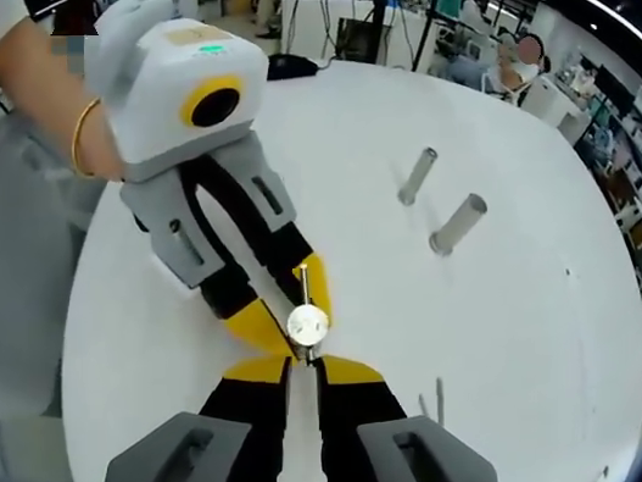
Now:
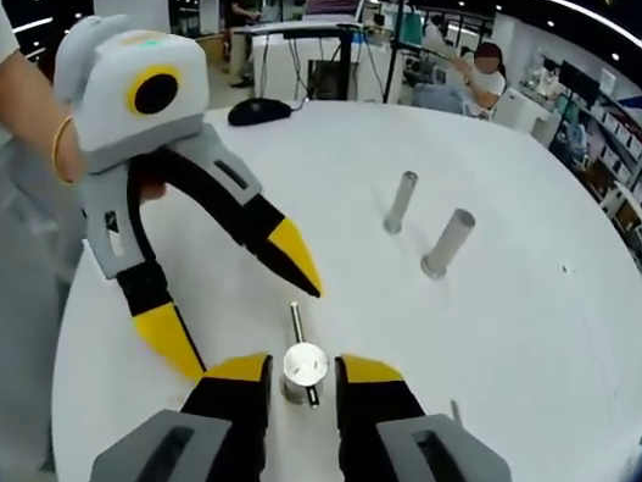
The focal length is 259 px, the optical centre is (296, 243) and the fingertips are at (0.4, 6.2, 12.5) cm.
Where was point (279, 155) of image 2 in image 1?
[303, 115]
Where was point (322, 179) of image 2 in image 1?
[342, 144]
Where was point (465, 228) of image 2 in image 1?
[477, 214]
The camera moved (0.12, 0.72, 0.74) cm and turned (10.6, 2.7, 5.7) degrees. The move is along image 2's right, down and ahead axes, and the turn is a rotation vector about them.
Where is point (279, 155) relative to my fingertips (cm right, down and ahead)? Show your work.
Match in image 1: (303, 115)
Lens distortion: too large to triangulate
Depth by eye ~ 32.7 cm
Right of the camera ~ -2.2 cm
Down from the camera ~ -11.6 cm
Offset = (right, down, depth) - fingertips = (-2.2, -11.6, 32.7) - (0.4, 6.2, 12.5) = (-2.6, -17.8, 20.2) cm
Between the fingers? no
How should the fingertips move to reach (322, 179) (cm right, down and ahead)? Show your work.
Match in image 1: (342, 144)
Lens distortion: too large to triangulate
Depth by eye ~ 29.2 cm
Right of the camera = (x - centre x) * depth / focal length = (322 - 296) * 29.2 / 259 = 2.9 cm
Down from the camera = (y - centre y) * depth / focal length = (179 - 243) * 29.2 / 259 = -7.2 cm
Offset = (right, down, depth) - fingertips = (2.9, -7.2, 29.2) - (0.4, 6.2, 12.5) = (2.5, -13.4, 16.7) cm
Between the fingers? no
